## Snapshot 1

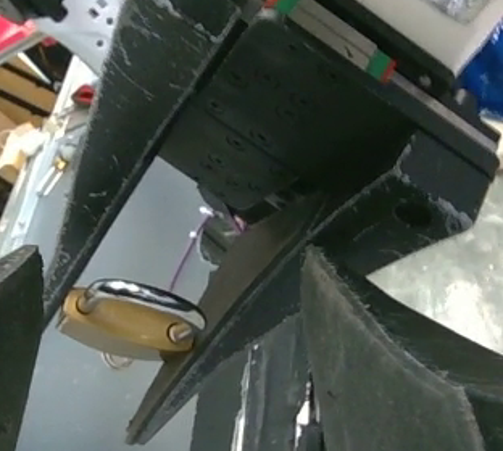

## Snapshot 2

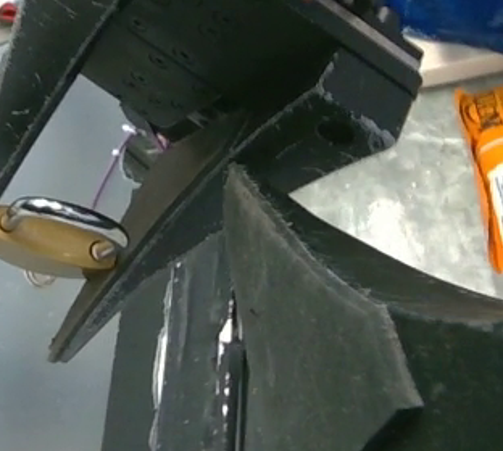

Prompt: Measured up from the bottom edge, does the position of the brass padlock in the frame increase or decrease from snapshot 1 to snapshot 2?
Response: Increase

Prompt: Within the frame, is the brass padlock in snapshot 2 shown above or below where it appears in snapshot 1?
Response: Above

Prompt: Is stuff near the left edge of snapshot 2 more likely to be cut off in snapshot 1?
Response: No

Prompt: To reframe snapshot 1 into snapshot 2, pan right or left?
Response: Right

